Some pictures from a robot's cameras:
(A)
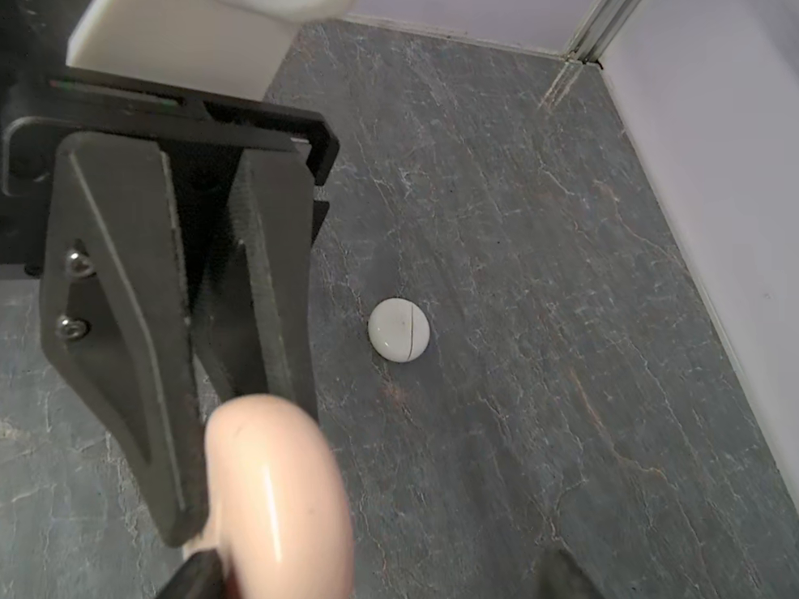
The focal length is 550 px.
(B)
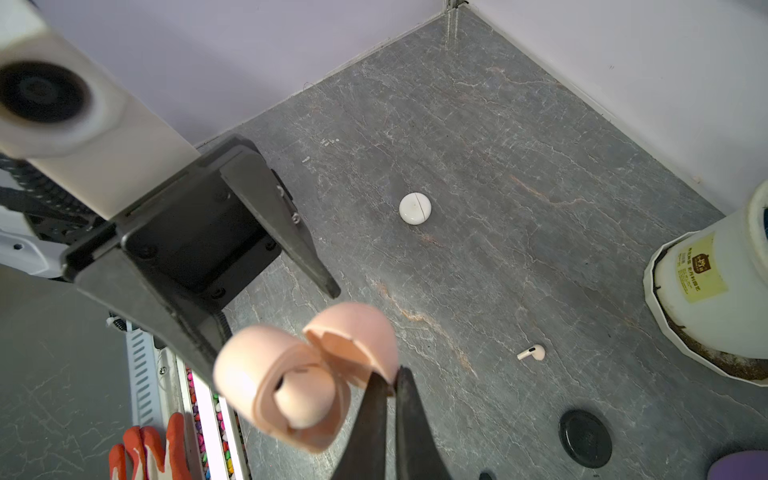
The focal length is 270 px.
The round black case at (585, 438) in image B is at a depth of 29cm.
